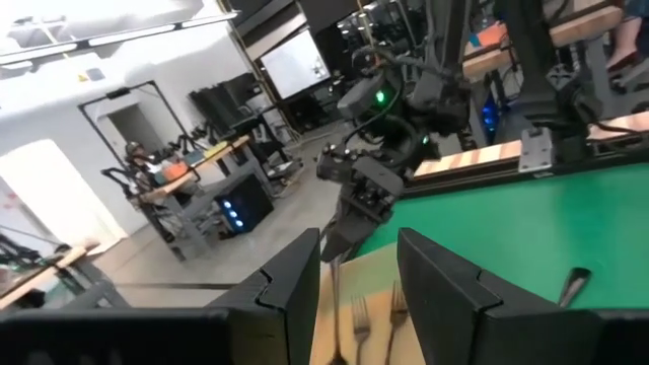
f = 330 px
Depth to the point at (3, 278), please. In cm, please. 221.7 cm
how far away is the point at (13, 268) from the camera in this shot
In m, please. 2.312 m
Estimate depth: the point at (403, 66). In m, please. 0.414 m
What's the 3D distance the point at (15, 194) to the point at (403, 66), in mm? 4975 mm
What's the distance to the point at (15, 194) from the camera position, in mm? 3743 mm
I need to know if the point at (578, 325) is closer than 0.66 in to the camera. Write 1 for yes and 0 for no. 0
